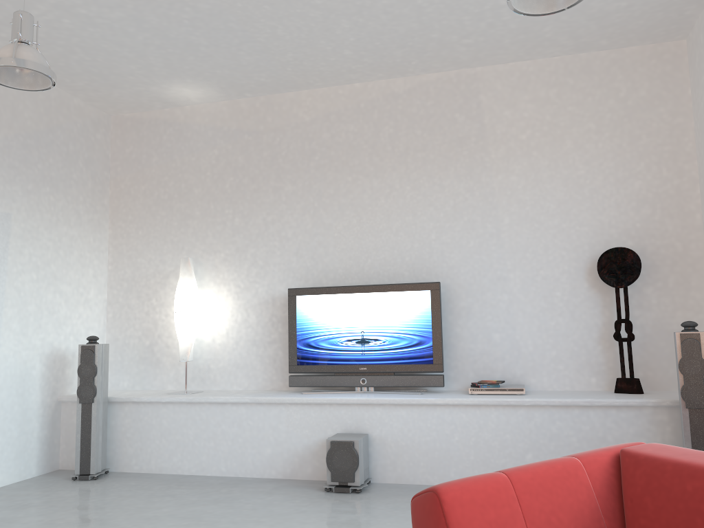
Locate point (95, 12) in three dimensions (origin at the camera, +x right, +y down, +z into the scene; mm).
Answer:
(-1860, -1820, 4415)

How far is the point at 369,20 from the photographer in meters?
4.62

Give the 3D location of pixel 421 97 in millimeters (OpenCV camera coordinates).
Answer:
(632, -1519, 5578)

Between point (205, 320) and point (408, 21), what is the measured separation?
3.28 m

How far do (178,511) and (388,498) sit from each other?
143 centimetres

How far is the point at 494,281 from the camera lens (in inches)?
206

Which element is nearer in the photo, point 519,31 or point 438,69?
point 519,31

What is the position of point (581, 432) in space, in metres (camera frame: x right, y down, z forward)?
(1.64, 1.21, 4.37)

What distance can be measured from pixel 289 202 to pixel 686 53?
11.9 ft

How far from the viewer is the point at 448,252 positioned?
5.36 m

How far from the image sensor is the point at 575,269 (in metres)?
5.07

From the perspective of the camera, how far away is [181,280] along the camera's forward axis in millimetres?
5596

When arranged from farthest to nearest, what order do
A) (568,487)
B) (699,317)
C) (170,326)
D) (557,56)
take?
(170,326) > (557,56) > (699,317) > (568,487)

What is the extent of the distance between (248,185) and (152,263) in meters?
1.27

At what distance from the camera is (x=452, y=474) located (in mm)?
4576

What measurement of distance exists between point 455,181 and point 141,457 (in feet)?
12.0

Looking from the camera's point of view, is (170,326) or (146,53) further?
(170,326)

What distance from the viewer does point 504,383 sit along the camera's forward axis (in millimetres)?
5122

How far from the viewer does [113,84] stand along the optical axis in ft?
18.6

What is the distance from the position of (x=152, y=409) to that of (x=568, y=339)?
3577 mm

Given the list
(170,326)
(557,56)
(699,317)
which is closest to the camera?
(699,317)

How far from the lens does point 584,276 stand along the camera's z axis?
504 cm

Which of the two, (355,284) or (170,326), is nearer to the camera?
(355,284)
